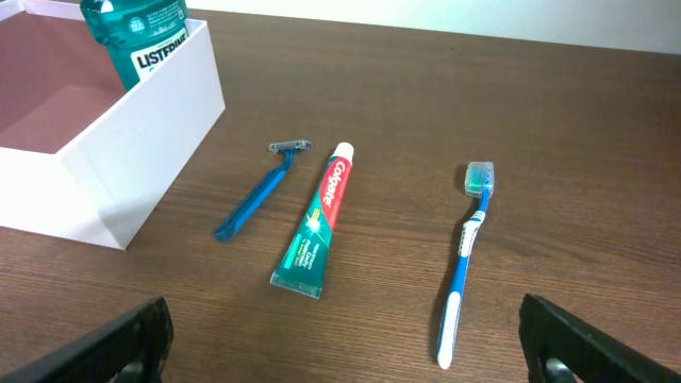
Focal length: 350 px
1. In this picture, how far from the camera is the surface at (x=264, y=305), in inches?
9.1 inches
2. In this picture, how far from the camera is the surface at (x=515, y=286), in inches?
9.8 inches
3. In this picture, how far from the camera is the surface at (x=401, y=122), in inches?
14.9 inches
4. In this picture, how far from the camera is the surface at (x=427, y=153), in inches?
13.5 inches
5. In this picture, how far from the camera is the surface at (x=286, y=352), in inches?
8.3 inches
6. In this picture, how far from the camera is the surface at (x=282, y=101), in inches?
15.6 inches
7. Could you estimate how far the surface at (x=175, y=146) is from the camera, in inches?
11.6 inches
